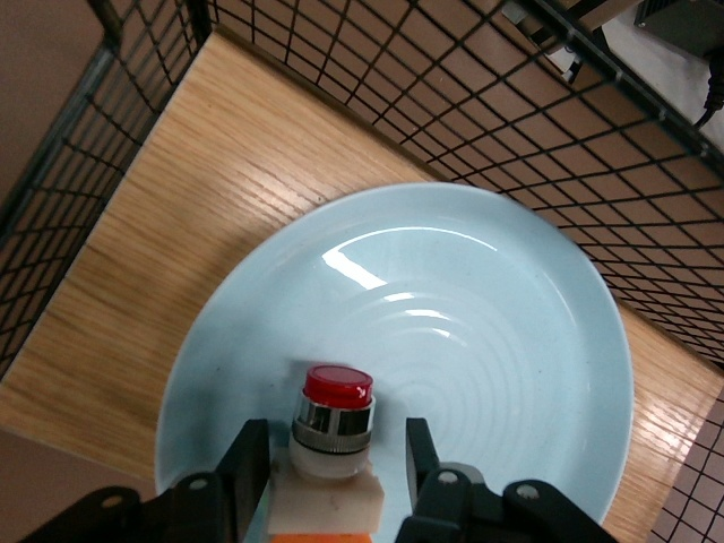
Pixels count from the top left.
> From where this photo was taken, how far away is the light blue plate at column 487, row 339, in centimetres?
Around 18.4cm.
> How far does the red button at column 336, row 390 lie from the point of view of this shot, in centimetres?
Around 14.3cm.
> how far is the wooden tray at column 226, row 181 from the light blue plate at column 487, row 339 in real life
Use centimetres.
Around 12.0cm.
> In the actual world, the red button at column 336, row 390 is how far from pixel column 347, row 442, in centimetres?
Around 1.7cm.
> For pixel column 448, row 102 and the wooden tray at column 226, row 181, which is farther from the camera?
The wooden tray at column 226, row 181.
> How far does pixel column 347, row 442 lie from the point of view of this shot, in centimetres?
Around 14.0cm.
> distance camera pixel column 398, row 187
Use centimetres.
Around 15.2cm.
